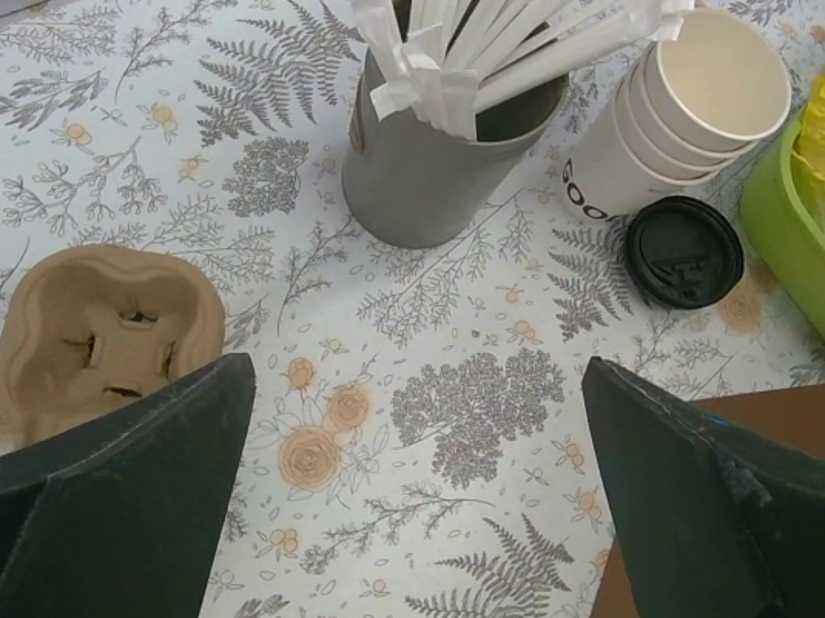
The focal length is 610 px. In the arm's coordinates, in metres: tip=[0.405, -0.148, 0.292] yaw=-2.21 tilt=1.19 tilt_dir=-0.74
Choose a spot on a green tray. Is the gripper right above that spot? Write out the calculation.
Green tray: pixel (811, 270)
Where the gripper would land: (325, 444)
Gap right in the image ~ 0.359 m
Gap up in the image ~ 0.132 m
Image right, in the arm's axes = (cos(yaw), sin(yaw)) = (cos(-2.21), sin(-2.21)) = (-0.597, -0.803)
Image up, in the arm's axes = (-sin(yaw), cos(yaw)) = (0.803, -0.597)
Move = gap right * image right + gap up * image up = 0.359 * (-0.597, -0.803) + 0.132 * (0.803, -0.597) = (-0.108, -0.367) m
New position = tip + move = (0.405, -0.148) + (-0.108, -0.367) = (0.297, -0.515) m
Length of the move = sqrt((-0.108)**2 + (-0.367)**2) = 0.383 m
Lined up (within 0.02 m)? 0.383 >= 0.02, so no
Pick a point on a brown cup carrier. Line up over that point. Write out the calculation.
Brown cup carrier: pixel (108, 324)
Where the gripper would land: (325, 444)
Gap right in the image ~ -0.134 m
Gap up in the image ~ 0.064 m
Image right, in the arm's axes = (cos(yaw), sin(yaw)) = (cos(-2.21), sin(-2.21)) = (-0.597, -0.803)
Image up, in the arm's axes = (-sin(yaw), cos(yaw)) = (0.803, -0.597)
Move = gap right * image right + gap up * image up = -0.134 * (-0.597, -0.803) + 0.064 * (0.803, -0.597) = (0.131, 0.069) m
New position = tip + move = (0.405, -0.148) + (0.131, 0.069) = (0.536, -0.079) m
Length of the move = sqrt(0.131**2 + 0.069**2) = 0.148 m
Lined up to begin with (within 0.02 m)? 0.148 >= 0.02, so no
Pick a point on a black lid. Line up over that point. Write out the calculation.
Black lid: pixel (685, 258)
Where the gripper would land: (325, 444)
Gap right in the image ~ 0.272 m
Gap up in the image ~ 0.146 m
Image right, in the arm's axes = (cos(yaw), sin(yaw)) = (cos(-2.21), sin(-2.21)) = (-0.597, -0.803)
Image up, in the arm's axes = (-sin(yaw), cos(yaw)) = (0.803, -0.597)
Move = gap right * image right + gap up * image up = 0.272 * (-0.597, -0.803) + 0.146 * (0.803, -0.597) = (-0.045, -0.306) m
New position = tip + move = (0.405, -0.148) + (-0.045, -0.306) = (0.360, -0.454) m
Length of the move = sqrt((-0.045)**2 + (-0.306)**2) = 0.309 m
Lined up to begin with (within 0.02 m)? 0.309 >= 0.02, so no
